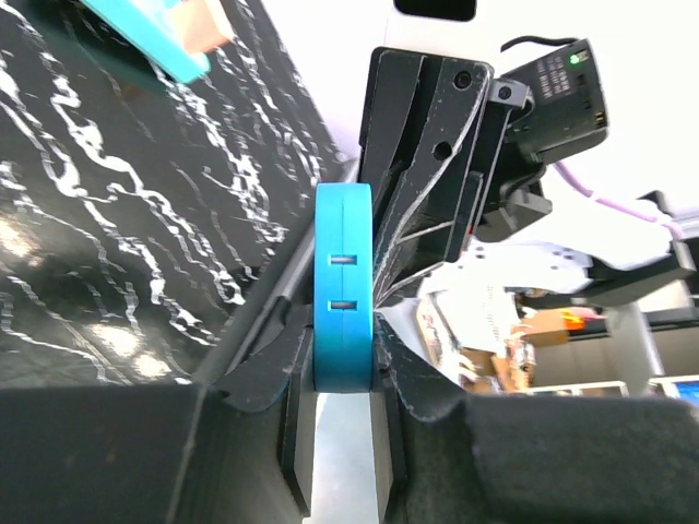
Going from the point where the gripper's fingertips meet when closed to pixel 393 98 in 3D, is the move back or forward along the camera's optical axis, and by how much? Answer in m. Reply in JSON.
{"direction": "forward", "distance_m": 0.050}

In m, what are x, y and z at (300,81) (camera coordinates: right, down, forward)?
(-0.078, -0.289, 0.662)

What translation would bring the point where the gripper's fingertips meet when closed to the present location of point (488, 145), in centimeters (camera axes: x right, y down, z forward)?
(7.3, -8.2, 7.0)

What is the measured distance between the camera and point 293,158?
591 mm

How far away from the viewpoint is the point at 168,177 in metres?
0.39

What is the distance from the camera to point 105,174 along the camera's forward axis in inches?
13.25

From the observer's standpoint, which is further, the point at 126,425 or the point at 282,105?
the point at 282,105

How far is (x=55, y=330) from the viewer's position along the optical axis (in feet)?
0.92

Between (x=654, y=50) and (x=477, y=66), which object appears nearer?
(x=477, y=66)

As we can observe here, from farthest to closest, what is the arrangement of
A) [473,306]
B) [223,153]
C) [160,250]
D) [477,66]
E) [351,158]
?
1. [473,306]
2. [351,158]
3. [223,153]
4. [160,250]
5. [477,66]

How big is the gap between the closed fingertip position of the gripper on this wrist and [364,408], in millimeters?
492

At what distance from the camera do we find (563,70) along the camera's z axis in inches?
9.64

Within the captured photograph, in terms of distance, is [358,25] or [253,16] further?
[358,25]

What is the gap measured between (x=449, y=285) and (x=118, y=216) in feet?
1.12

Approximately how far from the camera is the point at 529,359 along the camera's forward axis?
14.228 ft

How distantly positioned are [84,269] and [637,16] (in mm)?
699

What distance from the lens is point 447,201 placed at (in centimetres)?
21.9

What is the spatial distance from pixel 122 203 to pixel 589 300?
500 mm

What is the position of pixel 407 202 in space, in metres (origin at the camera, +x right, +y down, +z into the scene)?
(0.025, -0.028, 0.187)

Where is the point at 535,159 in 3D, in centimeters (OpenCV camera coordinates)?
(12.5, -7.2, 28.7)

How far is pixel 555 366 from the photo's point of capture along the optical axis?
165.64 inches

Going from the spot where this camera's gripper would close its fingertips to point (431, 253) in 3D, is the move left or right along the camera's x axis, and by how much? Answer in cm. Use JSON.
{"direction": "right", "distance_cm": 4.6}

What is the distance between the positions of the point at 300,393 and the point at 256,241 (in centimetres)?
41.6

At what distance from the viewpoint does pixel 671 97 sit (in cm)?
61.4

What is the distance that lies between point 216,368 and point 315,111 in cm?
44.9

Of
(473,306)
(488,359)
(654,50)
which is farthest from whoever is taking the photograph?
(488,359)

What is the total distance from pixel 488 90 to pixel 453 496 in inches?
7.76
